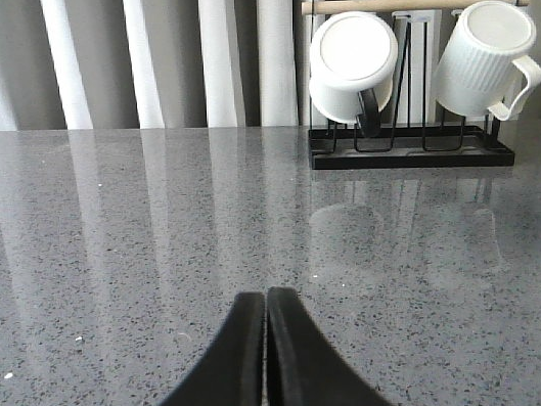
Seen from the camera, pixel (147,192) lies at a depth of 20.7in.
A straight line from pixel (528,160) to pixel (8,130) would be 29.2in long.
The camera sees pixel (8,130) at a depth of 31.3in.
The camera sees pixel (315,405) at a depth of 2.7in.
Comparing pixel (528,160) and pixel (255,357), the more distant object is pixel (528,160).
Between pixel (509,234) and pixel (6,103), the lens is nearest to pixel (509,234).
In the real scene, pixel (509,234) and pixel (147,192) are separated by 13.6in, point to point.
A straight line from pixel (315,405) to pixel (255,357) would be 0.7in long.
